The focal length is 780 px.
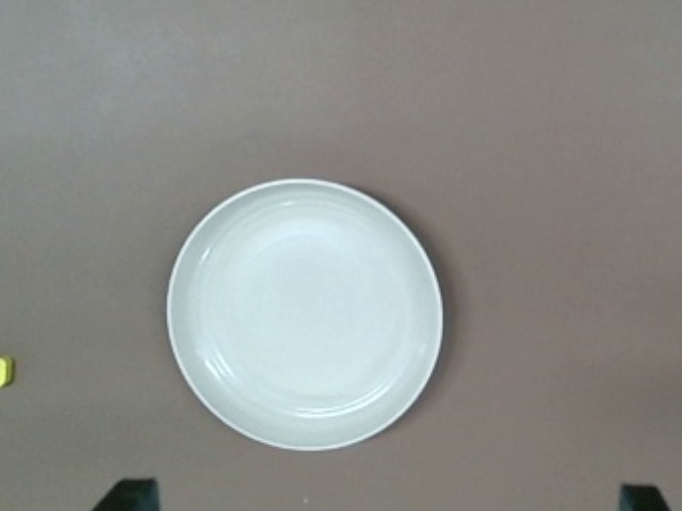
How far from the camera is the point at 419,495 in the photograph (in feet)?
1.96

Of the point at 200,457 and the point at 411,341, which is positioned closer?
the point at 411,341

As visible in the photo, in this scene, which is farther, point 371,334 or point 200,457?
point 200,457

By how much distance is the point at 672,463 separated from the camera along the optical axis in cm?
55.8

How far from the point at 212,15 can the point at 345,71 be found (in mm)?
104

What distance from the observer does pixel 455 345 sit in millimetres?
574

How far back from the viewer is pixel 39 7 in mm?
589

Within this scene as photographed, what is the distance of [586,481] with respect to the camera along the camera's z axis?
0.57 meters

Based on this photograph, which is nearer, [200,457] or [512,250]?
[512,250]

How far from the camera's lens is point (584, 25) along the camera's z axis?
1.704 ft

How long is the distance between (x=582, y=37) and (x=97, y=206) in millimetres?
375

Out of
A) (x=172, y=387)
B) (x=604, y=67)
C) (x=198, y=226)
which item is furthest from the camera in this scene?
(x=172, y=387)

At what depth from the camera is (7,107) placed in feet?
1.99

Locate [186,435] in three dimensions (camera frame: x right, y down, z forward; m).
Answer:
(-0.116, 0.138, 0.625)

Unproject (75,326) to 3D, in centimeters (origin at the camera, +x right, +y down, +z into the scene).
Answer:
(-19.9, 5.4, 62.6)

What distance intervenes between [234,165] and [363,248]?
112mm

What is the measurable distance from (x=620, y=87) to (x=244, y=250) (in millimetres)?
295

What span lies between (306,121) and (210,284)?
0.14m

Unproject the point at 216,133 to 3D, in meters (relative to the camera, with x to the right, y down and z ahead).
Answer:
(-0.089, -0.089, 0.581)

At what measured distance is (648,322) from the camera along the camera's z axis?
54.5 centimetres

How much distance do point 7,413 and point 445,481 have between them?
1.131 ft

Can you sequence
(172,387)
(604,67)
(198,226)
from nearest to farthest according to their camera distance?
(604,67), (198,226), (172,387)

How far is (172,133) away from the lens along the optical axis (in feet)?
1.93
